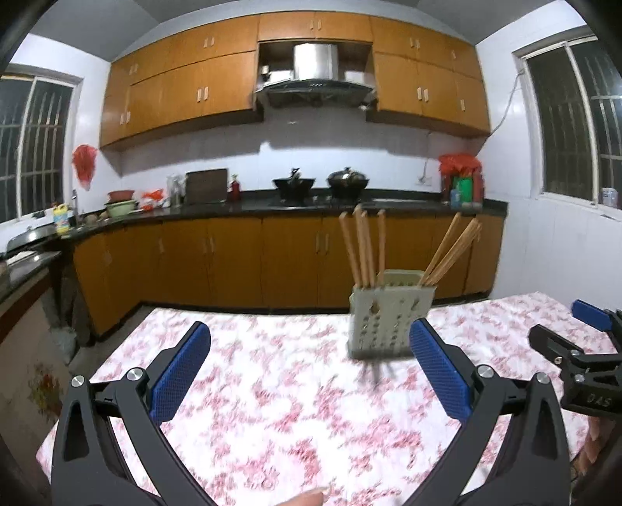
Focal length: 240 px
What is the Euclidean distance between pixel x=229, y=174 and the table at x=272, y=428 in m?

around 2.03 metres

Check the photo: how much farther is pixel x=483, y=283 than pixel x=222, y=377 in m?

around 1.33 metres

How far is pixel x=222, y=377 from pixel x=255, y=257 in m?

around 1.26 metres

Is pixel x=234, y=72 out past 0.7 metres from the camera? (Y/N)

Y

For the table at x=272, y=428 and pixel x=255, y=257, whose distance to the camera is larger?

pixel x=255, y=257

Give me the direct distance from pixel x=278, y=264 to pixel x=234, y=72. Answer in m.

around 1.49 metres

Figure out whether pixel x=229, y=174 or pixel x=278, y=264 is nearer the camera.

pixel x=278, y=264

